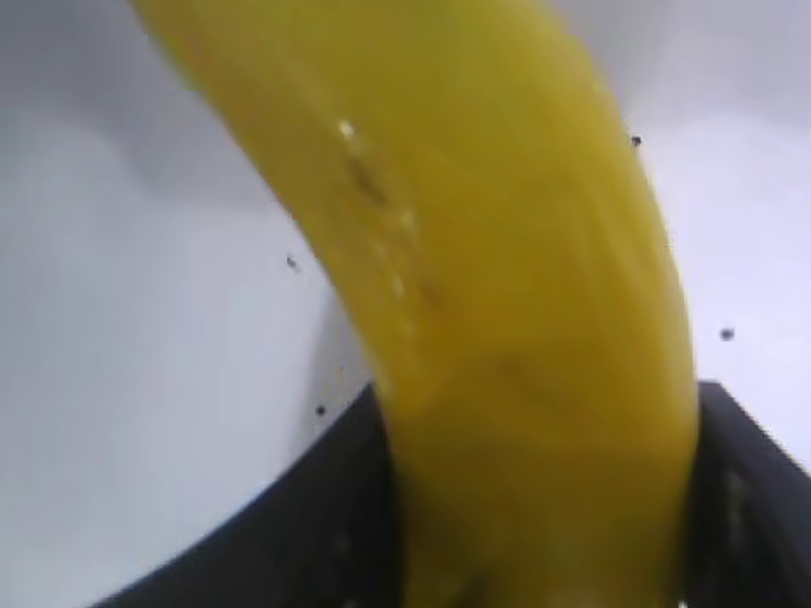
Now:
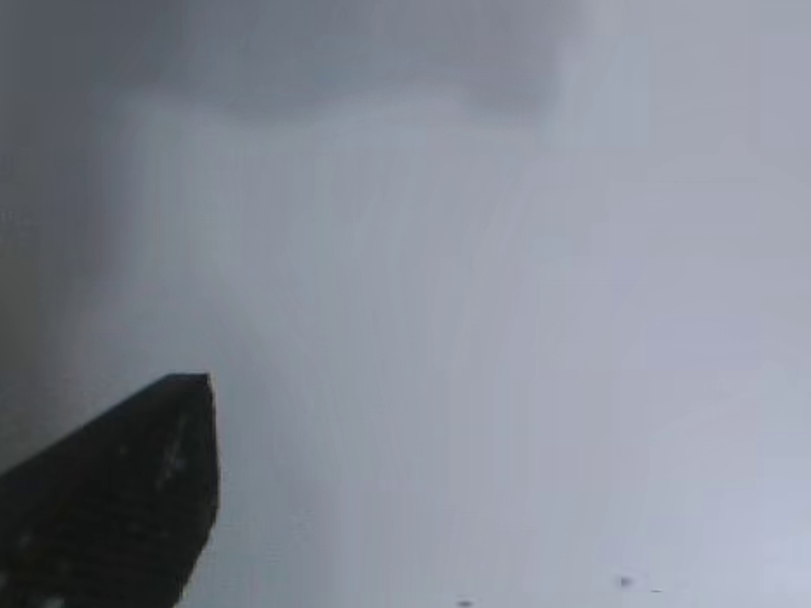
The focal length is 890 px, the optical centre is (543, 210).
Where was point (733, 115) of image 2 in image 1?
out of view
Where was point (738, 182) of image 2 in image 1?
out of view
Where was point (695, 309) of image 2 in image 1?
out of view
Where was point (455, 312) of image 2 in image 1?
out of view
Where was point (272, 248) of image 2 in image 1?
out of view
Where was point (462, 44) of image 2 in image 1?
out of view
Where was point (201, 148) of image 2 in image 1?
out of view
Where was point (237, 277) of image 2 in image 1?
out of view
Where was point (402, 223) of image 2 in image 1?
out of view
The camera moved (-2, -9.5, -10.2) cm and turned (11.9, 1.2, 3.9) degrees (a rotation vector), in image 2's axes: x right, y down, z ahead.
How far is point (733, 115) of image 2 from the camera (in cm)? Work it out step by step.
Match in image 1: out of view, so can't triangulate
Depth ≈ 26.1 cm
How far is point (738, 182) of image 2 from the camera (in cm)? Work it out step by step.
Match in image 1: out of view, so can't triangulate
Depth ≈ 26.2 cm
